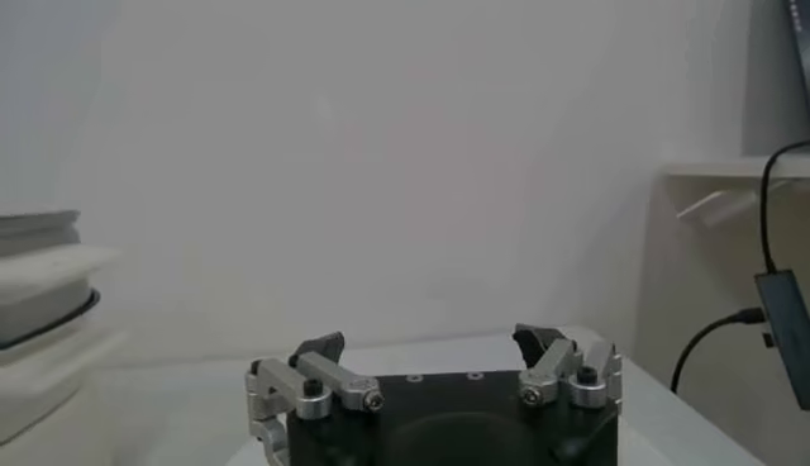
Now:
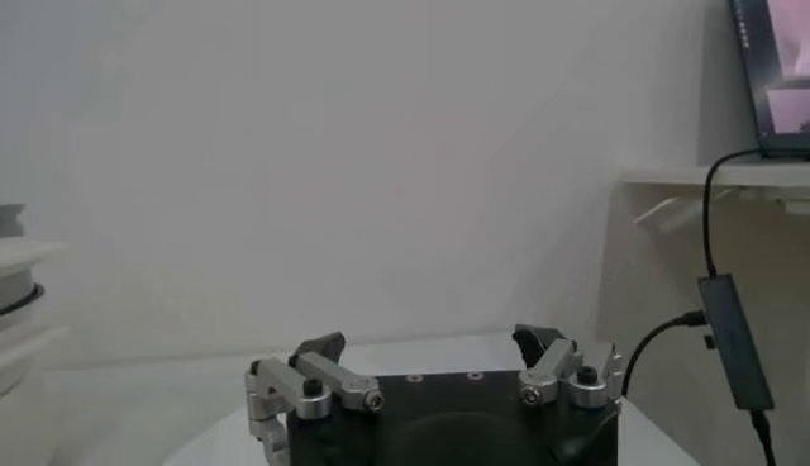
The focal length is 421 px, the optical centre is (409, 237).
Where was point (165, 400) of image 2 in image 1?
[209, 404]
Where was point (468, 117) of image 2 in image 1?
[504, 113]
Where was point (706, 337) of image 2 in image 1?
[765, 335]
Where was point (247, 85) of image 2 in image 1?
[282, 89]
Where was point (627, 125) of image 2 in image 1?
[668, 118]
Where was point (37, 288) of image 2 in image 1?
[93, 294]
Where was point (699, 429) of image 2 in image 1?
[749, 432]
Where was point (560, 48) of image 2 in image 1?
[597, 40]
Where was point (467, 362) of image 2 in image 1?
[509, 364]
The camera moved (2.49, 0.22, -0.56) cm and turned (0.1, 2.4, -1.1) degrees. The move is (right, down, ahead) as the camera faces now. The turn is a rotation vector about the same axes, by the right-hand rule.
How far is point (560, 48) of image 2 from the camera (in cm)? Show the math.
In image 1: (597, 40)
Lens distortion: small
Without the rotation = (597, 40) rotated by (-0.1, -2.4, 1.1) degrees = (580, 48)
Shift in x = 580 − 560 = 20 px
Pixels from centre = 580 − 409 = 171 px
Depth = (focal length × move right − pixels from centre × move ahead) ÷ shift = (421 × 2.49 − 171 × (-0.56)) ÷ 20 = (1048.29 − (-95.76)) ÷ 20 = 1144.05 ÷ 20 = 57.2 cm
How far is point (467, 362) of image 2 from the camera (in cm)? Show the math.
In image 1: (509, 364)
Lens distortion: small
Without the rotation = (509, 364) rotated by (-0.1, -2.4, 1.1) degrees = (488, 365)
Shift in x = 488 − 467 = 21 px
Pixels from centre = 488 − 409 = 79 px
Depth = (focal length × move right − pixels from centre × move ahead) ÷ shift = (421 × 2.49 − 79 × (-0.56)) ÷ 21 = (1048.29 − (-44.24)) ÷ 21 = 1092.53 ÷ 21 = 52.0 cm
